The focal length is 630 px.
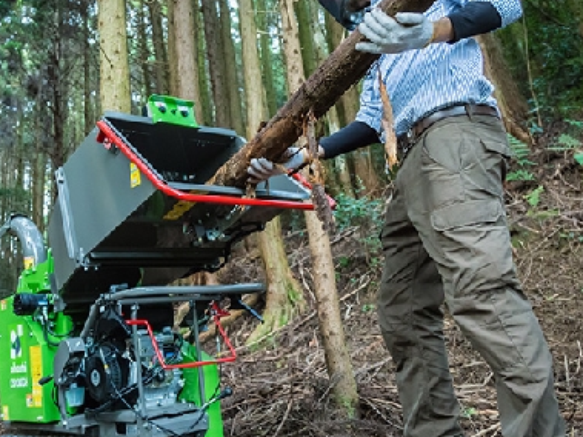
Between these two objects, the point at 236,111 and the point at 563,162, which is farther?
the point at 236,111

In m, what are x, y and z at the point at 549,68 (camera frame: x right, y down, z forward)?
(4.59, -2.68, 12.00)

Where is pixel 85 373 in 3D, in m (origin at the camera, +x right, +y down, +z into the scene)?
(-1.07, 0.81, 3.16)

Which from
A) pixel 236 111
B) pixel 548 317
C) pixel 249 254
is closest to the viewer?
pixel 548 317

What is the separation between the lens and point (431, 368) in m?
3.01

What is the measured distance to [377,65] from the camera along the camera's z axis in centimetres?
318

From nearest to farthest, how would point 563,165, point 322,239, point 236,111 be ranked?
point 322,239
point 563,165
point 236,111

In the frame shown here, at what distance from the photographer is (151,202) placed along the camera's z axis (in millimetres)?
2973

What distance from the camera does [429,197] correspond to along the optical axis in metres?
2.74

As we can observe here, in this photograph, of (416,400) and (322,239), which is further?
(322,239)

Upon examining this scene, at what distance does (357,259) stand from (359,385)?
10.8 ft

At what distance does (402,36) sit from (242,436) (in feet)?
9.05

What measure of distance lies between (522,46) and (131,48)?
1340 cm

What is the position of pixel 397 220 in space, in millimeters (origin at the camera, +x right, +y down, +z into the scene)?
(500, 13, 3086)

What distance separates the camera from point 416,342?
10.0ft

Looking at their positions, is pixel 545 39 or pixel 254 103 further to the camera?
pixel 545 39

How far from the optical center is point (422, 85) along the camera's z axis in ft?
9.50

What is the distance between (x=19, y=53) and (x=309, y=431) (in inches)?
721

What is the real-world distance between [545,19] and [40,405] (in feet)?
40.6

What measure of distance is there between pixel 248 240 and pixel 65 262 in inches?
273

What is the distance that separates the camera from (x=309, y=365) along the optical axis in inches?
207

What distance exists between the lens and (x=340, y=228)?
8843 millimetres

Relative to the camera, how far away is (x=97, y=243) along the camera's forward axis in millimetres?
3107
